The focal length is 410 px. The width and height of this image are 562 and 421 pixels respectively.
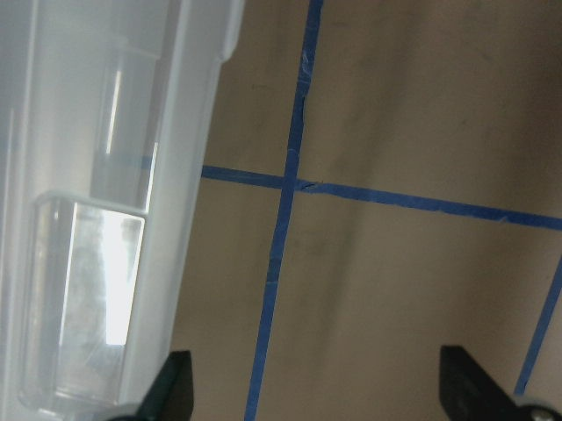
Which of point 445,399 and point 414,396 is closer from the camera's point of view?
point 445,399

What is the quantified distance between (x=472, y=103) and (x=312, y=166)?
0.129m

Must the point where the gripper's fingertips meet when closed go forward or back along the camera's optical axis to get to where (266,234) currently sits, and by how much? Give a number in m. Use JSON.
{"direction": "forward", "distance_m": 0.168}

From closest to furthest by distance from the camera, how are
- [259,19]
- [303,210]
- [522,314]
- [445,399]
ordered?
1. [445,399]
2. [259,19]
3. [303,210]
4. [522,314]

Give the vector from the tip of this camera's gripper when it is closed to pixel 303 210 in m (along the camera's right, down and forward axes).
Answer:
(0.005, -0.057, 0.164)

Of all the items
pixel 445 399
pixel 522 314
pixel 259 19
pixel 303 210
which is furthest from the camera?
pixel 522 314

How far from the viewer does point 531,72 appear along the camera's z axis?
11.85 inches

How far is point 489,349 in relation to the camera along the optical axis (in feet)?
1.174

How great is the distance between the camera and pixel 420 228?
32.9 cm

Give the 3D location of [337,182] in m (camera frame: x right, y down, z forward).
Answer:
(0.043, -0.022, 0.319)

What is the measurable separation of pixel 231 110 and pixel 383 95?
0.113 m

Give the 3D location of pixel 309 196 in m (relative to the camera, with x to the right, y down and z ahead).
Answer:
(0.021, -0.011, 0.321)

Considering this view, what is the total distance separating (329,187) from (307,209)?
24mm

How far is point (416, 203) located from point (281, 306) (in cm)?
13.9

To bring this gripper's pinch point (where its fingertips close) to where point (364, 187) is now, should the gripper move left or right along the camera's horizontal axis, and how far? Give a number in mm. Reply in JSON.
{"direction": "right", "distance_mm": 52}

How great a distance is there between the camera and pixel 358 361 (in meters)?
0.359

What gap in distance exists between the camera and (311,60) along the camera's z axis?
0.972 feet

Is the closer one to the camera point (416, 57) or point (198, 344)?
point (416, 57)

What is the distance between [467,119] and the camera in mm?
309

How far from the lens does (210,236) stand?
327 millimetres

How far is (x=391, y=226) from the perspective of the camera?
1.078 feet

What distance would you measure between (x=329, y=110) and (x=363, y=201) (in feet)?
0.247

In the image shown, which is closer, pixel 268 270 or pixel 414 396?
pixel 268 270

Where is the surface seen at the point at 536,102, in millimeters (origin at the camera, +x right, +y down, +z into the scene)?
(191, -82, 306)

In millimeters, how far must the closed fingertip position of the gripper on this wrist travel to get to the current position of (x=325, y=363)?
214

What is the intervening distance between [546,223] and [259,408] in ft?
0.957

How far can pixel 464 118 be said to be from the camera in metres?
0.309
